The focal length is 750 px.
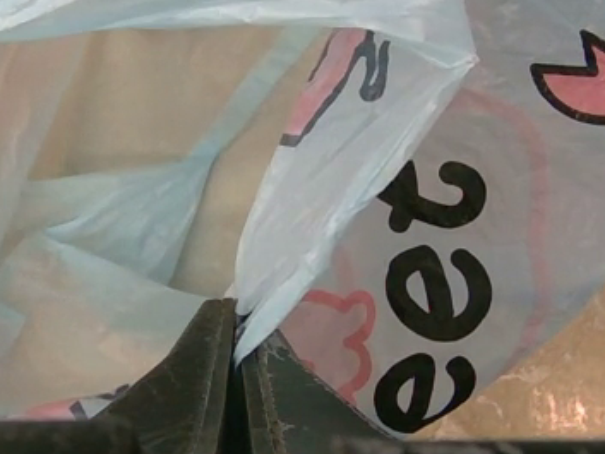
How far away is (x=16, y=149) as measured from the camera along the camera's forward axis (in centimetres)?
35.9

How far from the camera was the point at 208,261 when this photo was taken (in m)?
0.329

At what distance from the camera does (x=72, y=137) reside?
35.8 cm

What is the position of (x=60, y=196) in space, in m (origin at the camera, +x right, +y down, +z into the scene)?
(-0.116, -0.015, 0.349)

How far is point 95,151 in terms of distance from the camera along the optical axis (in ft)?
1.153

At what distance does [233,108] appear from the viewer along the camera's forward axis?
32.4 cm

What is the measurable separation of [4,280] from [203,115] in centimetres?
12.9

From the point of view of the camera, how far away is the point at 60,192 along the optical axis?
13.73 inches

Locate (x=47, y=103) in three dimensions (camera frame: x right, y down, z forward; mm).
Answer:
(-127, -61, 357)

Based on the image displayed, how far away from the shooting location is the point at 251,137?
0.322m

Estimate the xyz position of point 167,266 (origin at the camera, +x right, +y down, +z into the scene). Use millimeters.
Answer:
(-62, 18, 336)

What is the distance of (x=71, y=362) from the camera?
34.8 centimetres

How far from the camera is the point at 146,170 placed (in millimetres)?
343
